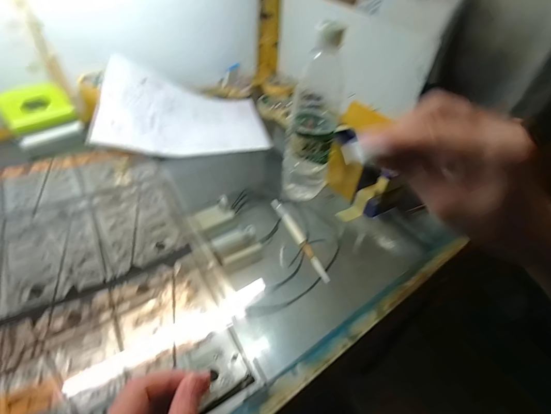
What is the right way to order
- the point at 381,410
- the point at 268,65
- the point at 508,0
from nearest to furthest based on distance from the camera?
the point at 508,0 → the point at 268,65 → the point at 381,410

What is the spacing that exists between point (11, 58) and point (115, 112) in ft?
0.621

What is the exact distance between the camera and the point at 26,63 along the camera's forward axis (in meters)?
0.502

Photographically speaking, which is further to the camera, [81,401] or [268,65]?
[268,65]

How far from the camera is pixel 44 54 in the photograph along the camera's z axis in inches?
20.09

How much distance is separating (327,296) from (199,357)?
0.302 m

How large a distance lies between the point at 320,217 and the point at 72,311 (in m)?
0.470

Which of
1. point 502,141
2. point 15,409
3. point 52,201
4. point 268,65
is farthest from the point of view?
point 268,65

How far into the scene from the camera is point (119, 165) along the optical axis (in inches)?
18.78

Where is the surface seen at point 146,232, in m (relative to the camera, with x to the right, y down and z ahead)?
(-0.168, 0.033, 0.376)

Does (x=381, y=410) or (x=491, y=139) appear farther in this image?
(x=381, y=410)

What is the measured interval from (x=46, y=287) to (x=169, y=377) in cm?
20.6

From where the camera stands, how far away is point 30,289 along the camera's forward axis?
309 millimetres

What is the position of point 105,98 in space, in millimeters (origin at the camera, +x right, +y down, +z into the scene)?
(-297, -189, 509)

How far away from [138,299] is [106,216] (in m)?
0.146

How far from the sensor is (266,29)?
76.1 cm

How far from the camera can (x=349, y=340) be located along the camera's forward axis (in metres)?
0.298

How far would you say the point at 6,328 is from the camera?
27.9 centimetres

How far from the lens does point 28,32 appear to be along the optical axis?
19.21 inches

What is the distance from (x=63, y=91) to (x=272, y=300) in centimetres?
52.5

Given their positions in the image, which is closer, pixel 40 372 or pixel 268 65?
pixel 40 372

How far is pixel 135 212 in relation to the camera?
40.3 cm

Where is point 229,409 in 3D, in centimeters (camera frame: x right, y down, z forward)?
(-3.9, 16.9, 24.4)
